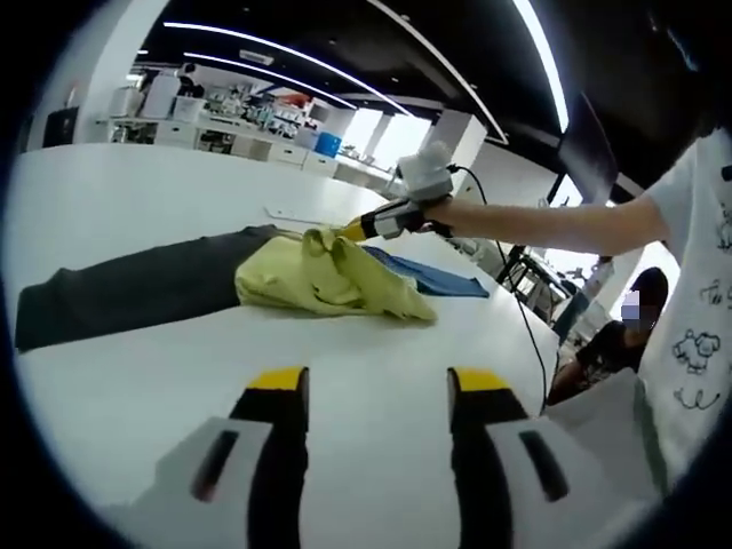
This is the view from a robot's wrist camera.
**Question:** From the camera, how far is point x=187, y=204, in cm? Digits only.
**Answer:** 34.4

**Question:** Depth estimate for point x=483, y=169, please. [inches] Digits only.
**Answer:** 183.9

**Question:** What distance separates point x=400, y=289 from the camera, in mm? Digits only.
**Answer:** 351

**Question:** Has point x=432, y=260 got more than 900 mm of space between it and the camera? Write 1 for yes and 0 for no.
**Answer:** 0

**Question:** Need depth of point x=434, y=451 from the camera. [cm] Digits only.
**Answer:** 17.1

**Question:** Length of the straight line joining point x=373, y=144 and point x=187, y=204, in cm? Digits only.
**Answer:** 606.8

